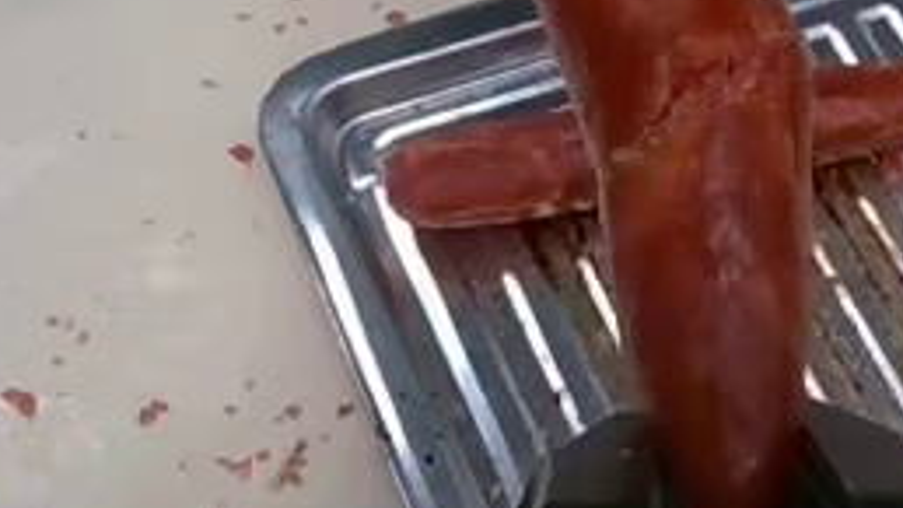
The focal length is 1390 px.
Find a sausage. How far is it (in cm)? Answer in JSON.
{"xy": [677, 36], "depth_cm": 10.2}
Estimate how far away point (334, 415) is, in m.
0.209
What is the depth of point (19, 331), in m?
0.214
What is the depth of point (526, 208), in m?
0.213
